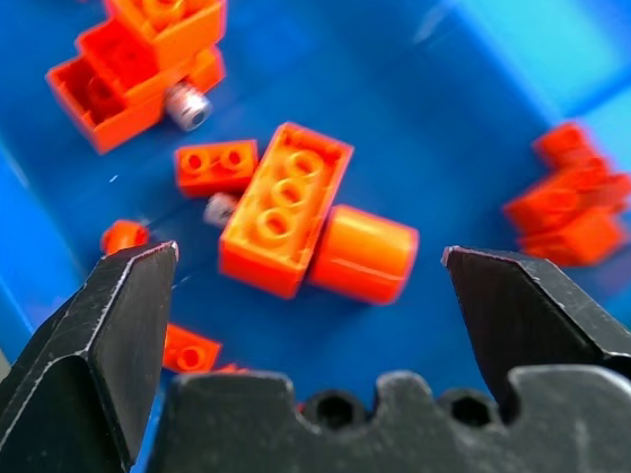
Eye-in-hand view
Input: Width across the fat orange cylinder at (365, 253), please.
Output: ~3.3 cm.
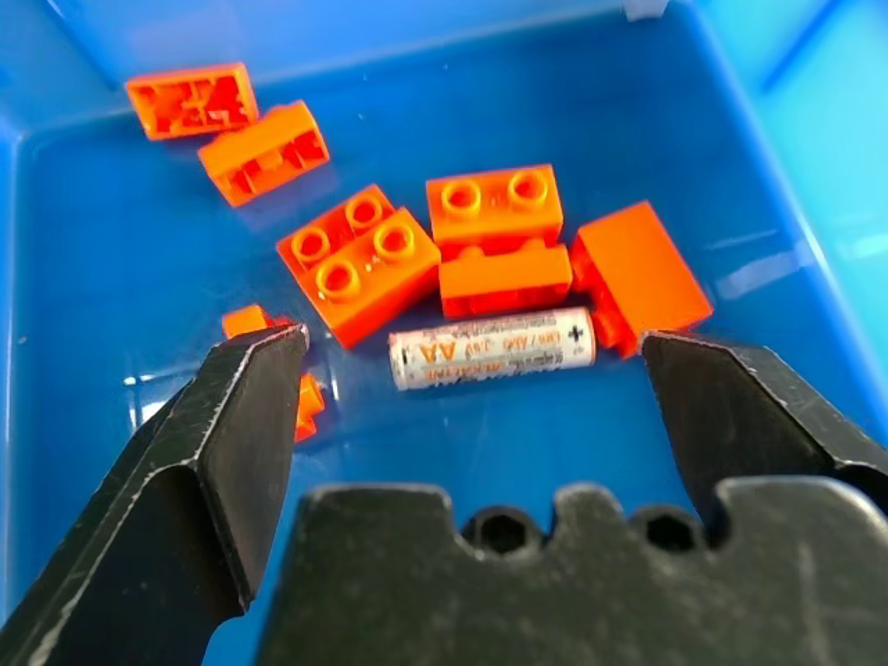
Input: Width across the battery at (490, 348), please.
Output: ~1.4 cm.
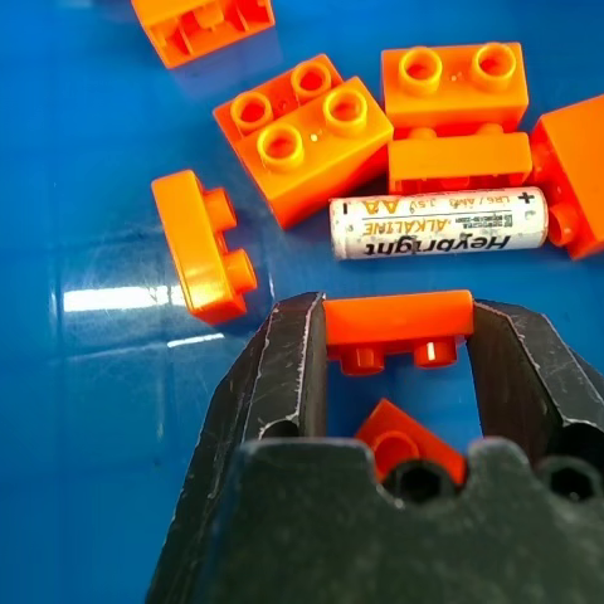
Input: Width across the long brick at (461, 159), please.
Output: ~1.1 cm.
